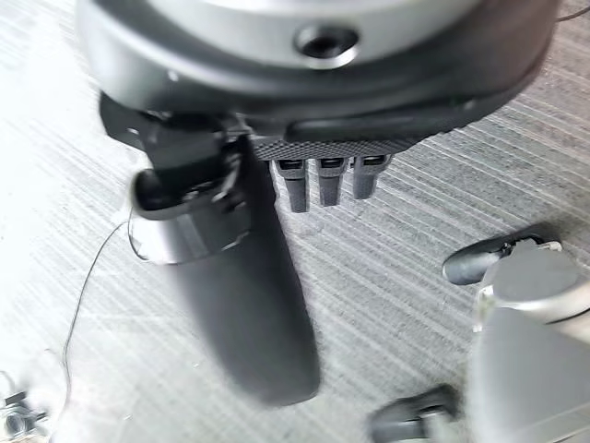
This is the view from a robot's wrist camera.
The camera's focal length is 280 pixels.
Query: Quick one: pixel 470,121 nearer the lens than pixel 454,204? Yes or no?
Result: Yes.
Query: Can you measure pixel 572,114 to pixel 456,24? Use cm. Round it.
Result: 64 centimetres.
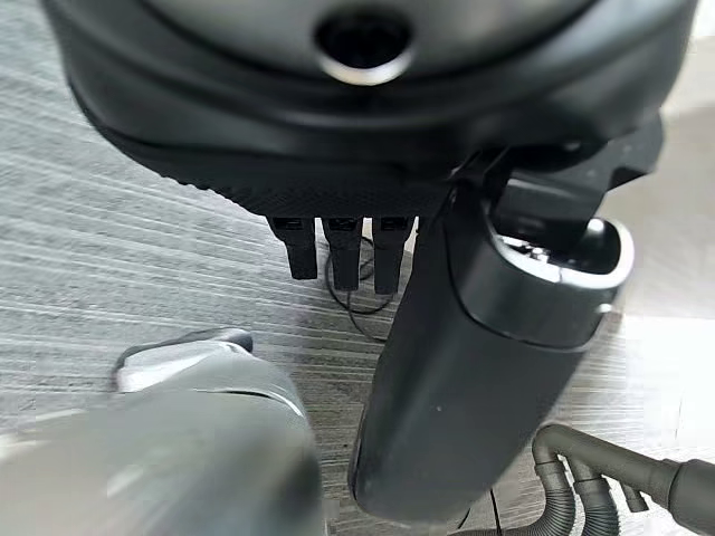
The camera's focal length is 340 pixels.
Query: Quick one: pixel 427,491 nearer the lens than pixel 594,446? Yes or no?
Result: Yes.
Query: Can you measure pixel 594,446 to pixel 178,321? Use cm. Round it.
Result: 76 centimetres.
